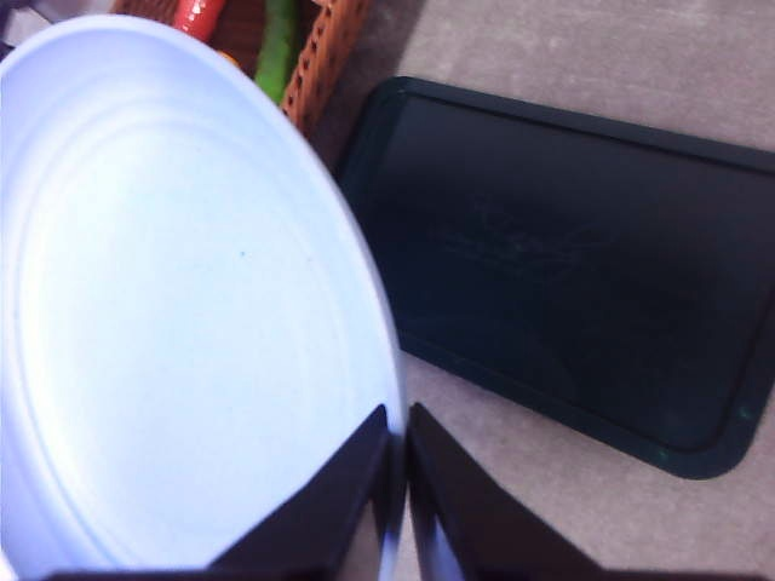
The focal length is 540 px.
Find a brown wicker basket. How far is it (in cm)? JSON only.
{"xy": [332, 23], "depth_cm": 31.9}
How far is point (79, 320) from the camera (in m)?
0.188
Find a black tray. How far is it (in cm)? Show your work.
Location: (577, 260)
Edges: (529, 406), (589, 116)
Span in the image = sqrt((589 - 529)^2 + (406 - 116)^2) = 296 px
Physical span ≈ 16.3 cm
Distance from the camera = focal length * physical span / span in the image = 540 * 16.3 / 296 = 29.7 cm
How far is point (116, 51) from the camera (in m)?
0.143
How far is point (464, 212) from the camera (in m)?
0.324
